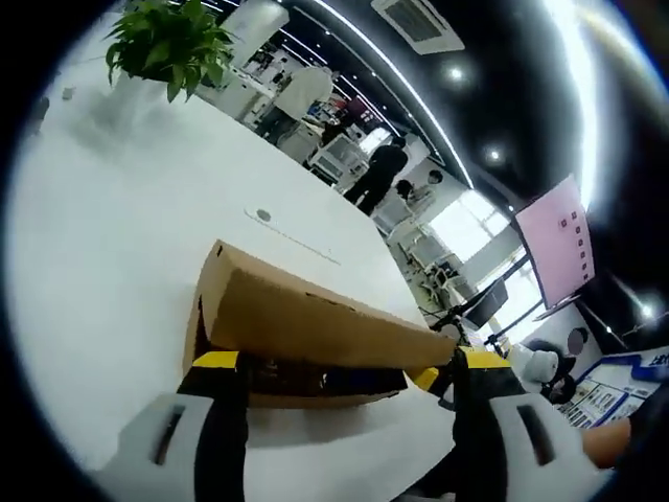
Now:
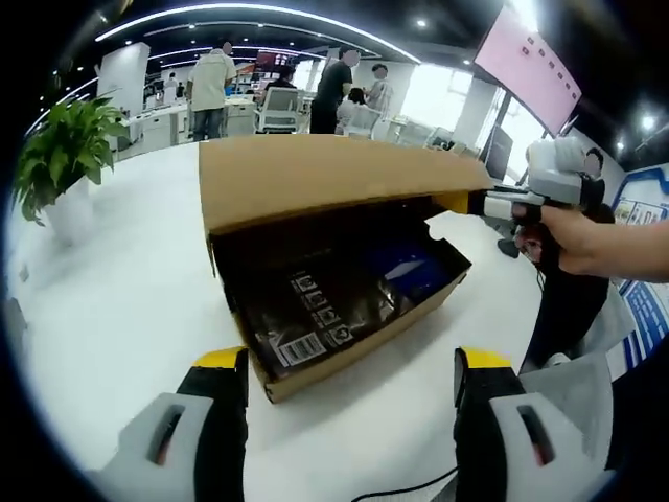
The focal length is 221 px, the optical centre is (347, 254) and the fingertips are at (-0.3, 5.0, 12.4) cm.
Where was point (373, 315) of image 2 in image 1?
[304, 382]
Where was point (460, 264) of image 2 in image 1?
[397, 385]
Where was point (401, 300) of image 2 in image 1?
[332, 386]
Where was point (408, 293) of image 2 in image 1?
[340, 383]
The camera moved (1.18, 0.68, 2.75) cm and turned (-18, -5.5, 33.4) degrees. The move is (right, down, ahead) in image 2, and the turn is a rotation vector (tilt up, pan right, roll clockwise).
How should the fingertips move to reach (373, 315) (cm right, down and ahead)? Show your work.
Same point in image 1: (304, 382)
Lens distortion: too large to triangulate
Depth ≈ 21.2 cm
Right of the camera ≈ 2.6 cm
Down from the camera ≈ 6.0 cm
From the fingertips = (right, down, depth) - fingertips = (2.6, 6.0, 21.2) - (-0.3, 5.0, 12.4) = (2.9, 1.0, 8.8) cm
Between the fingers? no
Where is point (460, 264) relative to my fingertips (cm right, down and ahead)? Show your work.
Same point in image 1: (397, 385)
Lens distortion: too large to triangulate
Depth ≈ 28.7 cm
Right of the camera ≈ 16.1 cm
Down from the camera ≈ 1.4 cm
From the fingertips = (right, down, depth) - fingertips = (16.1, 1.4, 28.7) - (-0.3, 5.0, 12.4) = (16.4, -3.6, 16.3) cm
Between the fingers? no
